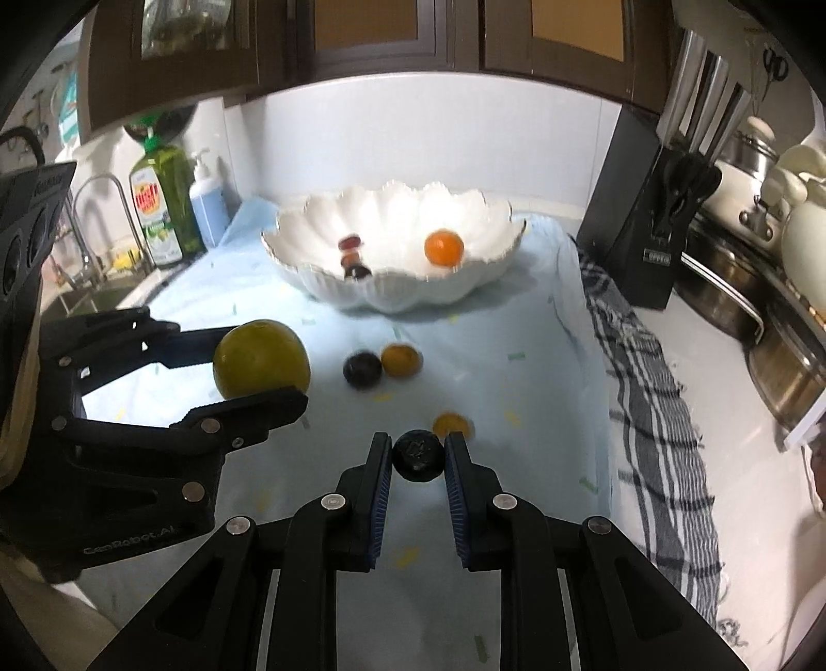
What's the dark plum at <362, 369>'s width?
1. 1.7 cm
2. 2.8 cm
2
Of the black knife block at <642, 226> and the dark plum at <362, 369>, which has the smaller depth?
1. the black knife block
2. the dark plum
2
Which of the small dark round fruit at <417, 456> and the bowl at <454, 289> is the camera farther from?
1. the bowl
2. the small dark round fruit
1
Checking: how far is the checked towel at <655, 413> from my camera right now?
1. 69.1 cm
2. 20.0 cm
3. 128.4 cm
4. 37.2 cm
2
